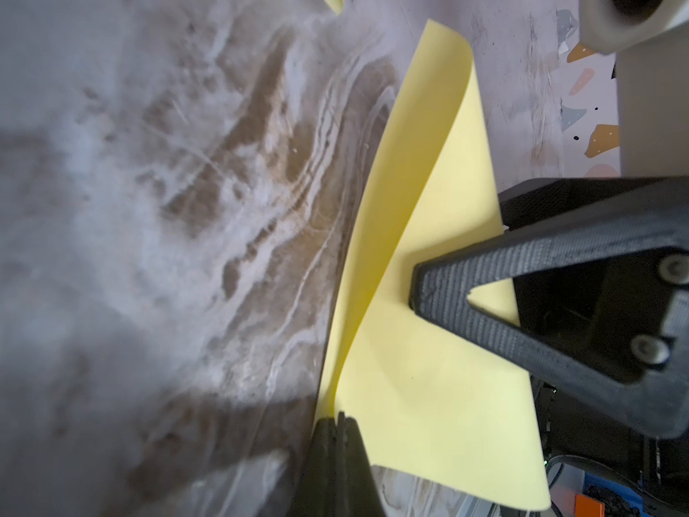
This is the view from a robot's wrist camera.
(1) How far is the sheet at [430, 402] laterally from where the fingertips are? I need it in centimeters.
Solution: Roughly 3.3 cm to the right for the sheet at [430, 402].
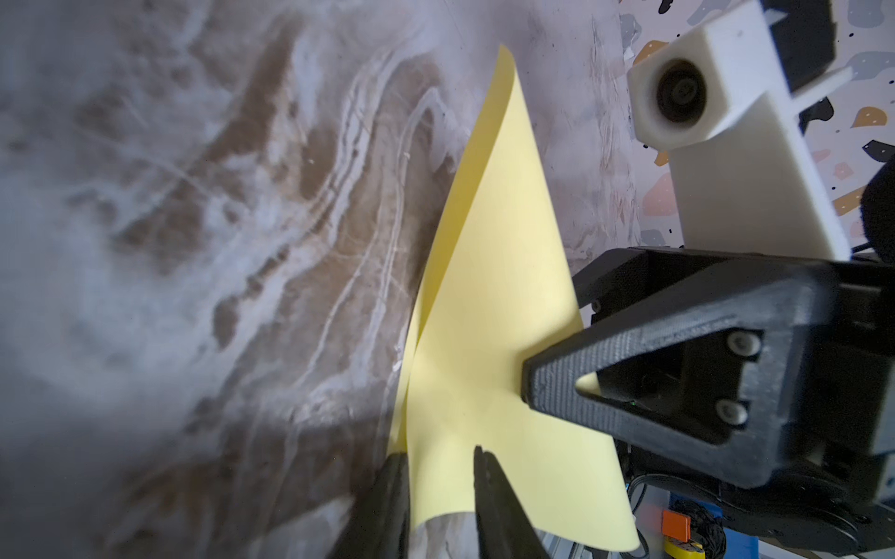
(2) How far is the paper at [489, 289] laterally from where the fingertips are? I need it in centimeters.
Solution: Roughly 1.5 cm to the right for the paper at [489, 289].
